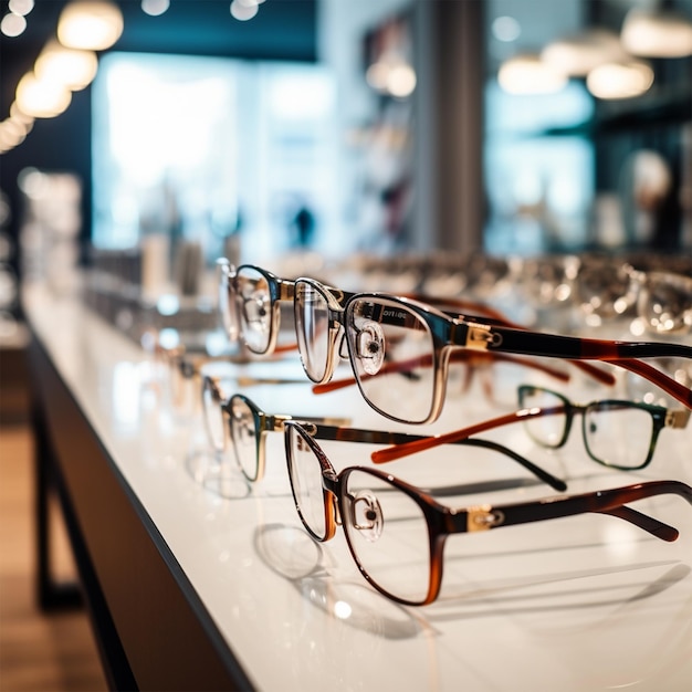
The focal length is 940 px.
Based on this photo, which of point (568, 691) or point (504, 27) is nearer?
point (568, 691)

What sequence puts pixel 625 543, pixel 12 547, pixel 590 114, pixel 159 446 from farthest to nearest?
pixel 590 114, pixel 12 547, pixel 159 446, pixel 625 543

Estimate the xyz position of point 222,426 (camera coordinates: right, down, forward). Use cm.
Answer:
(-8, 5, 62)

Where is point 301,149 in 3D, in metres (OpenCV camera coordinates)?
(-0.48, -2.12, 10.22)

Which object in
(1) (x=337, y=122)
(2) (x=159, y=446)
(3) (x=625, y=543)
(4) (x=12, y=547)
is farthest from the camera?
(1) (x=337, y=122)

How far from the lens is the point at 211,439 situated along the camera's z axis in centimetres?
66

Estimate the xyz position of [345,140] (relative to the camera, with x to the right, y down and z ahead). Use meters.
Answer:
(0.00, -1.40, 6.47)

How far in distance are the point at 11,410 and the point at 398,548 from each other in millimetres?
5080

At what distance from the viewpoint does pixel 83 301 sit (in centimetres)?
290

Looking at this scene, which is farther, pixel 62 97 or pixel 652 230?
pixel 62 97

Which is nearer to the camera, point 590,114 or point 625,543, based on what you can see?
point 625,543

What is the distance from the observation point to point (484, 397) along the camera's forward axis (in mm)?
889

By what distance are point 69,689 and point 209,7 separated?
7913 millimetres

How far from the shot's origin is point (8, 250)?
25.2 ft

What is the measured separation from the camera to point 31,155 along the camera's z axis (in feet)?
29.1

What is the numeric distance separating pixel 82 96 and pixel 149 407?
8962 mm

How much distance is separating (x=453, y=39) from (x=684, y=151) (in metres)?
1.98

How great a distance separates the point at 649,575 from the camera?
1.42 feet

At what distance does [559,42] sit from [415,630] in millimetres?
3481

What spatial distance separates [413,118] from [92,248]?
259 cm

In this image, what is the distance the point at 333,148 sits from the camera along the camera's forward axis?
704 centimetres

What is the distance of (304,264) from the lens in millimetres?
2799

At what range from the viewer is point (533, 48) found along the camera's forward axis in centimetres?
414
